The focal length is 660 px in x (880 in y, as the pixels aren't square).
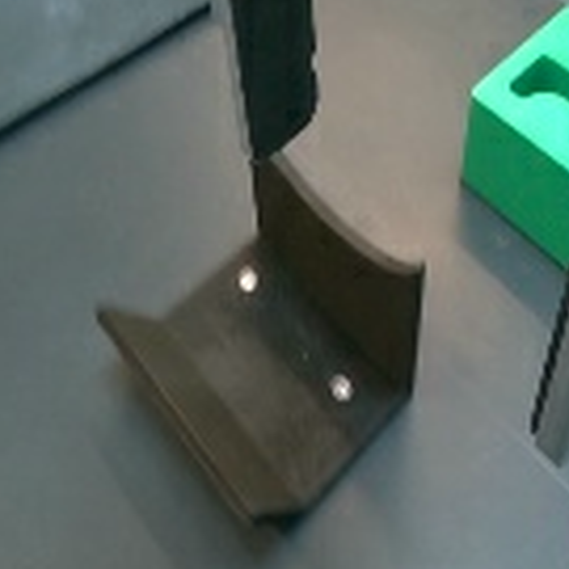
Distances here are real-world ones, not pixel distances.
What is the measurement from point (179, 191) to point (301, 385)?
14.2cm

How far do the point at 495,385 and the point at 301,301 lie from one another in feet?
0.364

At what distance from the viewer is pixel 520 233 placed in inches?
15.35

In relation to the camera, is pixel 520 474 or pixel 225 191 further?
pixel 225 191

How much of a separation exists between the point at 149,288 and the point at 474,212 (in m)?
0.197

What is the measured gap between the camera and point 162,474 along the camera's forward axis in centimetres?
32.9

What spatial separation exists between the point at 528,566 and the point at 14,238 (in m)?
0.325

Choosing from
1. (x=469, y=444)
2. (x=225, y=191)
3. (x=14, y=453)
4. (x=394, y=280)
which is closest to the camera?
(x=394, y=280)

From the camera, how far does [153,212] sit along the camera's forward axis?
0.422 meters

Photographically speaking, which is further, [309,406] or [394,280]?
[309,406]

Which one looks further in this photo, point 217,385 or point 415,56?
point 415,56

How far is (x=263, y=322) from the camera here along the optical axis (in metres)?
0.362

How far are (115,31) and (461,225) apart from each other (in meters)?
0.263

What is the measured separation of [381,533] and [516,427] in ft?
0.273

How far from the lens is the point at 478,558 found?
290 mm

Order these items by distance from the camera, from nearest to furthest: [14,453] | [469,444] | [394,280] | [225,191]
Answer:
1. [394,280]
2. [469,444]
3. [14,453]
4. [225,191]

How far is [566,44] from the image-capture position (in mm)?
398

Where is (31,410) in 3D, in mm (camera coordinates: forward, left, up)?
(355, 129, -50)

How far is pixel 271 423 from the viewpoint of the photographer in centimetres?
33.0

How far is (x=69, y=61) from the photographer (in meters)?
0.478

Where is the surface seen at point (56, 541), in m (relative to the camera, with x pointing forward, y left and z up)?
(0.317, 0.106, -0.091)

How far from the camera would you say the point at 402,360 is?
320 millimetres

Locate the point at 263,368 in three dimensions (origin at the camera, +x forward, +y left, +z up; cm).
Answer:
(34.7, 1.0, -3.3)
